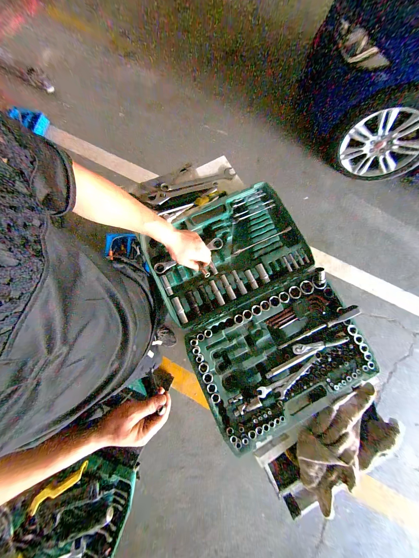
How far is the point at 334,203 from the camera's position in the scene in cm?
144.7

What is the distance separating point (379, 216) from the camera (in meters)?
1.333

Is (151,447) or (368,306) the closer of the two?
(151,447)

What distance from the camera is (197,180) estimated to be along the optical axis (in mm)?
595

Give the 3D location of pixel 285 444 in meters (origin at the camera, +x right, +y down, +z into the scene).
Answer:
(0.193, 0.423, 0.456)

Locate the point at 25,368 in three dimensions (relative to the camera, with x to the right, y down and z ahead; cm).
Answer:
(-18.2, 8.9, 17.7)

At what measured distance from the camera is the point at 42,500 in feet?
1.232

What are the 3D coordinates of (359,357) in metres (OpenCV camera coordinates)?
(0.388, 0.203, 0.461)

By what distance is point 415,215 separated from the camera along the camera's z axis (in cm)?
124.7

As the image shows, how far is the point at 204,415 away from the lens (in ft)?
3.623

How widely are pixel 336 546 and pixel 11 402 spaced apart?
1.998 m

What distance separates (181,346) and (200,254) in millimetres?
960

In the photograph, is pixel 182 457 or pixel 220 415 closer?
pixel 220 415

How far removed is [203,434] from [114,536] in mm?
781

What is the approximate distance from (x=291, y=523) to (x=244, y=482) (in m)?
0.449

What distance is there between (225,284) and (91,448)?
0.411 meters

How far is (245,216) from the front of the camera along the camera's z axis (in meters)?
0.551

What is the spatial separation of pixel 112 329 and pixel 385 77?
1.666m

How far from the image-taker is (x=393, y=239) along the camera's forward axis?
52.66 inches

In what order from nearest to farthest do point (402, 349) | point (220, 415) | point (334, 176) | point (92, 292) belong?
point (92, 292)
point (220, 415)
point (402, 349)
point (334, 176)

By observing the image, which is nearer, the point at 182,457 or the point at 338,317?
the point at 338,317

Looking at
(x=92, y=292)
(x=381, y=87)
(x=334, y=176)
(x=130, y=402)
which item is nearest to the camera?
(x=92, y=292)

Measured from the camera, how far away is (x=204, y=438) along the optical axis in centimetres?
104.3
